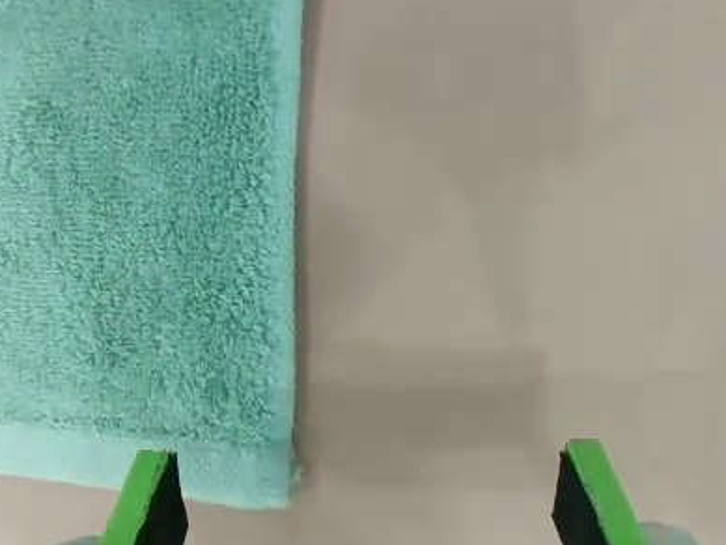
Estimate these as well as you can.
Query: So how far away from us is the surface at (x=433, y=224) in this picture in cm?
Result: 16.3cm.
Query: What's the as-the-crow-flies distance from the surface at (x=433, y=224) to the surface at (x=310, y=27) in cm?
Result: 5.6cm.
Query: What distance separates the surface at (x=669, y=213) from the camera in cm?
Result: 16.1cm.
Query: does the surface at (x=161, y=25) sit further than 8.2cm away from the lens
(Y/N)
Result: Y.
Query: Give me the range from the camera to the surface at (x=310, y=27). Answer in cm.
Result: 15.2cm.
Query: Work out how far the surface at (x=92, y=232) is from the camera's viewpoint. Answer in cm.
Result: 16.3cm.
Query: Any idea how far the surface at (x=161, y=25) is from the surface at (x=92, y=232) in cm?
Result: 5.5cm.
